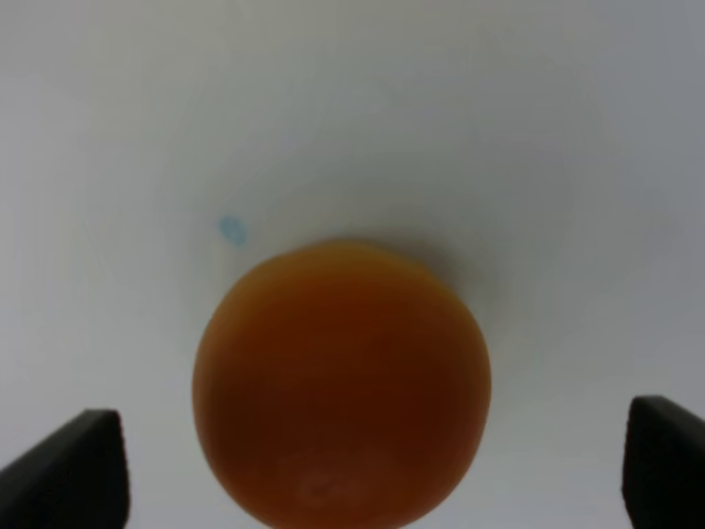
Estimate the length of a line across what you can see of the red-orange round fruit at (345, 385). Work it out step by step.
True size ≈ 6.4 cm
Edge pixels: (193, 385), (489, 385)
Size in the image = 489 - 193 = 296 px
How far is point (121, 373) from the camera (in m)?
0.174
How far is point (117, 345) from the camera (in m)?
0.171
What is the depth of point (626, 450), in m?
0.119
